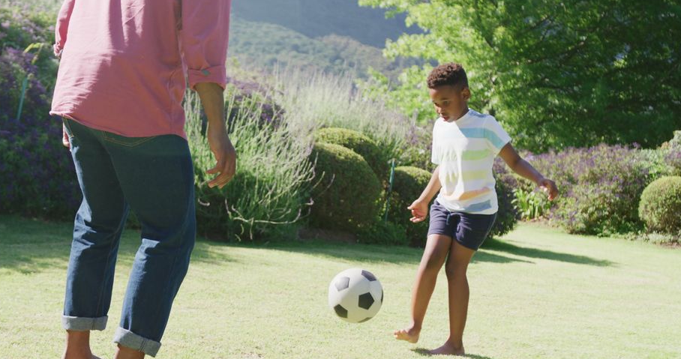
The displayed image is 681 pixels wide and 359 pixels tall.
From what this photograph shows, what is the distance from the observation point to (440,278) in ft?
23.6

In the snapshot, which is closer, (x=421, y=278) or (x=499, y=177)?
(x=421, y=278)

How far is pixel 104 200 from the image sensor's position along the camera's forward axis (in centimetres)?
277

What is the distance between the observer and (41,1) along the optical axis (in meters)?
12.4

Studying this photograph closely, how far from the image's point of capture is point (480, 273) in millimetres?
7586

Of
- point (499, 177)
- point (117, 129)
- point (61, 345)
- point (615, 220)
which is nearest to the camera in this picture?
point (117, 129)

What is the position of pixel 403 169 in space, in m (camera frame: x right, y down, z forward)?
(0.85, -0.13, 10.38)

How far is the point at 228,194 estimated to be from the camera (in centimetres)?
848

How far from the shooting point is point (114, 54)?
2.52 m

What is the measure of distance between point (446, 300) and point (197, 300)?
6.39 feet

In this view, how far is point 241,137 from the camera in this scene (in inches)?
351

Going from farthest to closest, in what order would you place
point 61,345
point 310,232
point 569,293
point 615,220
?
point 615,220 > point 310,232 > point 569,293 > point 61,345

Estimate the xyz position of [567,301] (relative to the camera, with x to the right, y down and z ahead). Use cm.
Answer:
(183, 99, 627)

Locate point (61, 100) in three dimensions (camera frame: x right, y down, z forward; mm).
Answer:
(-937, -264, 2583)

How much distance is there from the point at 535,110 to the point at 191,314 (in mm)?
19517

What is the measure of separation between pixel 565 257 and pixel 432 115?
1270 cm

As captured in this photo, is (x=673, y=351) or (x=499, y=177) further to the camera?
(x=499, y=177)

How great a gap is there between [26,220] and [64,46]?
5.46 meters

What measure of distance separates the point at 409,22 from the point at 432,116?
2867mm

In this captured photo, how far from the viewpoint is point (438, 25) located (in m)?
21.8

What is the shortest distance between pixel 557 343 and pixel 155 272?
279cm

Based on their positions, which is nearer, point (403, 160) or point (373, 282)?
point (373, 282)

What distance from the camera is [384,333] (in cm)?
441
